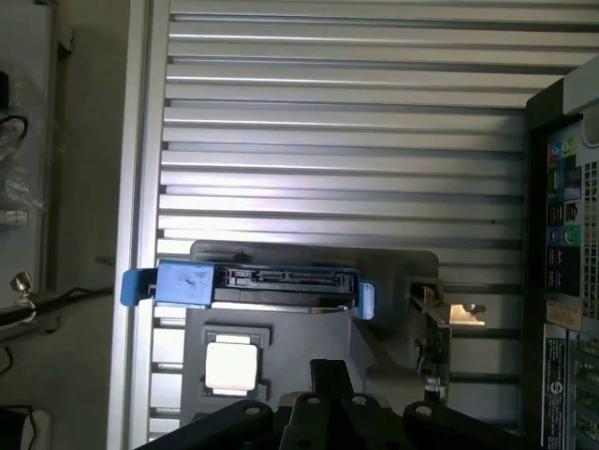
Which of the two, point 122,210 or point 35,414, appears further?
point 35,414

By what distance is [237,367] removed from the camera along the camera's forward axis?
304 millimetres

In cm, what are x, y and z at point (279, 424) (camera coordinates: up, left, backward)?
(-5.3, 0.5, -10.0)

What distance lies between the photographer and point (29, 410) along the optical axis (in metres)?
1.173

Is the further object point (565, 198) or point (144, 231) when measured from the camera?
point (144, 231)

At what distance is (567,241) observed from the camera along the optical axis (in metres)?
0.282

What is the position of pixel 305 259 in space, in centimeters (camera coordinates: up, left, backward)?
(-2.6, -0.6, -32.5)

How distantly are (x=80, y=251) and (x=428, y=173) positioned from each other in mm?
1185

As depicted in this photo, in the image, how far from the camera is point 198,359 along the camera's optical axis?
0.317m

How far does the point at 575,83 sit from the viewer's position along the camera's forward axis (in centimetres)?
26.2

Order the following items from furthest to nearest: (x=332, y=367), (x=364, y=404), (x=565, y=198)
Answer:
(x=565, y=198), (x=332, y=367), (x=364, y=404)

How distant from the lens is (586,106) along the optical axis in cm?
25.5

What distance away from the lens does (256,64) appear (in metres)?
0.340

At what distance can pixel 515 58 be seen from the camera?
1.092ft

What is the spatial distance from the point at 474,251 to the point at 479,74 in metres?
0.162

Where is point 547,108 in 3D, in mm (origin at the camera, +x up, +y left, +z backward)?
(96, -198, -290)

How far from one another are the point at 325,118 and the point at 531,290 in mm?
231

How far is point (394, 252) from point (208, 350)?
0.589ft

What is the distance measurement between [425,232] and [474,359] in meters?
0.120

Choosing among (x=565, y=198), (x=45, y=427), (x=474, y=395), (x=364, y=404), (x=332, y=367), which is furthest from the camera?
(x=45, y=427)

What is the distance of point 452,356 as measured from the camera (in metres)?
0.325

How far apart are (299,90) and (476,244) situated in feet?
0.696

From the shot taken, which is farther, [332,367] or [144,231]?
[144,231]
